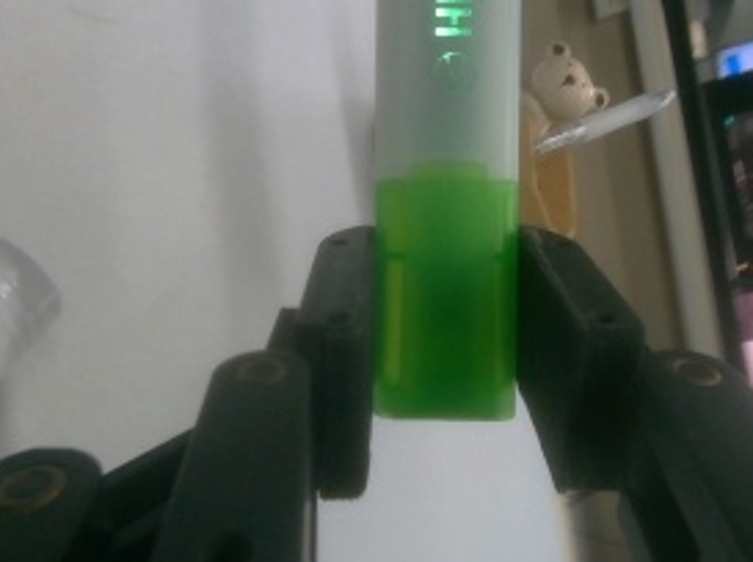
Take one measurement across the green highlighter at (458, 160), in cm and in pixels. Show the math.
True size ≈ 2.0 cm
Edge pixels: (375, 160), (516, 161)
Size in the image = √((516 - 375)² + (161 - 160)²) = 141 px
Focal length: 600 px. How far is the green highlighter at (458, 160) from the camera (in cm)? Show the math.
Distance = focal length · true size / size in the image = 600 · 2.0 / 141 = 8.5 cm
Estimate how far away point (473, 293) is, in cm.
8.4
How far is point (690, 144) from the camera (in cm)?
112.6
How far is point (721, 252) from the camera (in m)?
1.163
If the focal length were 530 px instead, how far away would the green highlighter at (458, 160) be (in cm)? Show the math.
Distance = focal length · true size / size in the image = 530 · 2.0 / 141 = 7.5 cm
